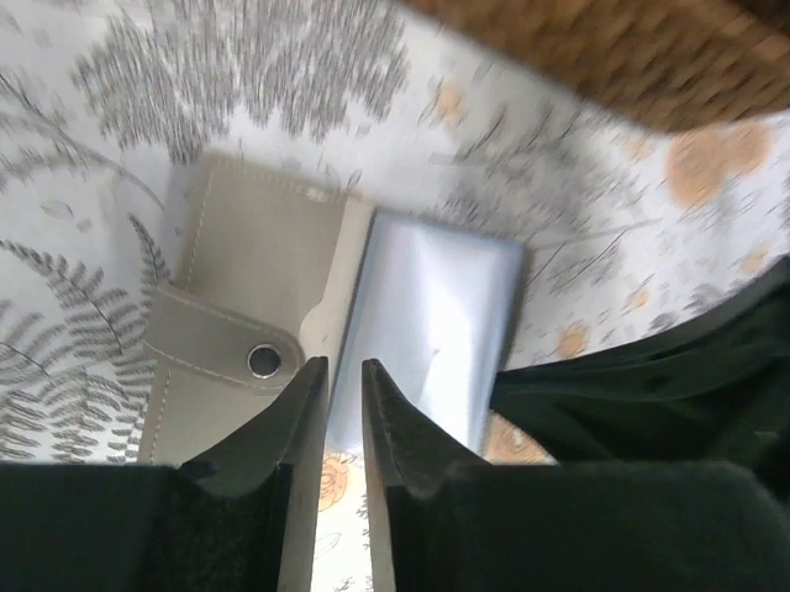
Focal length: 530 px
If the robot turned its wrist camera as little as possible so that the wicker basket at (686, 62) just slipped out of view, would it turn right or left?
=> left
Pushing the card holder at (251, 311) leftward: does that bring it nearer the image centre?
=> no
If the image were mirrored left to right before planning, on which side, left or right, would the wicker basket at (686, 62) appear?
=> left
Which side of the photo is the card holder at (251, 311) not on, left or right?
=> right
